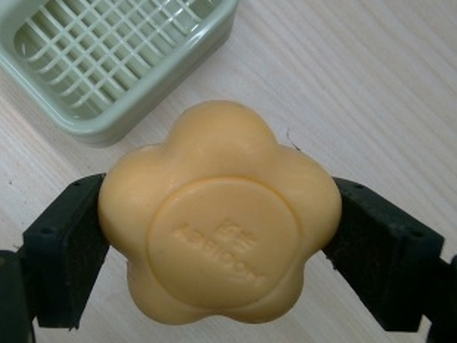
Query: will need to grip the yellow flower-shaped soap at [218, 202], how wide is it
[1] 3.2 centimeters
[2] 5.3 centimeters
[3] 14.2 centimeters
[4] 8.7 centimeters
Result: 2
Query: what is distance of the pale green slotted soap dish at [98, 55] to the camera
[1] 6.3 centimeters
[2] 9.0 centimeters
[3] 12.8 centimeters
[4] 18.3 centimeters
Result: 4
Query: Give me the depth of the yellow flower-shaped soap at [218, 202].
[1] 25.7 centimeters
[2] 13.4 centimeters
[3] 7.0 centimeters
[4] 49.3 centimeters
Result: 3
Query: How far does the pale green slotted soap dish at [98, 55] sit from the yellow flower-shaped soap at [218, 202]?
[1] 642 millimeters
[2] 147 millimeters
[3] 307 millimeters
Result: 2
